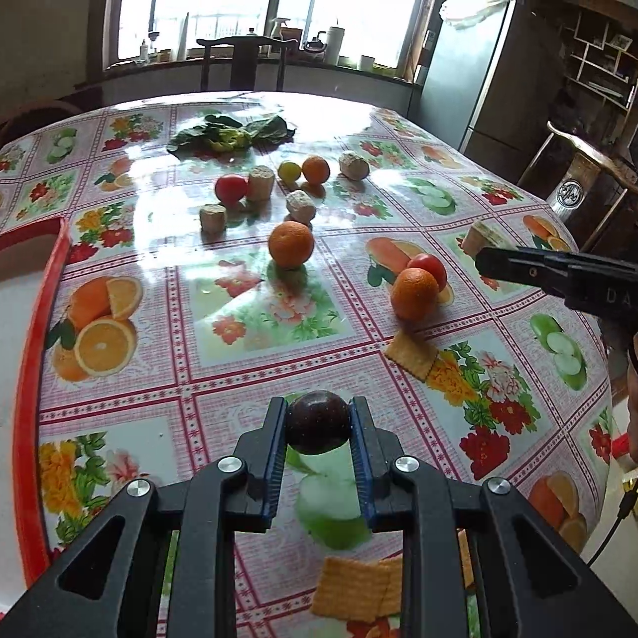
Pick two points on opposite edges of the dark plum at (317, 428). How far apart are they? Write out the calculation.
Physical size ≈ 2.5 cm
Edge pixels: (315, 390), (319, 455)
Size in pixels = √((319 - 315)² + (455 - 390)²) = 65 px
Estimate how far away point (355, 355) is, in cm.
19.1
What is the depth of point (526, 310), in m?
0.254
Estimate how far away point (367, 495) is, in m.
0.073
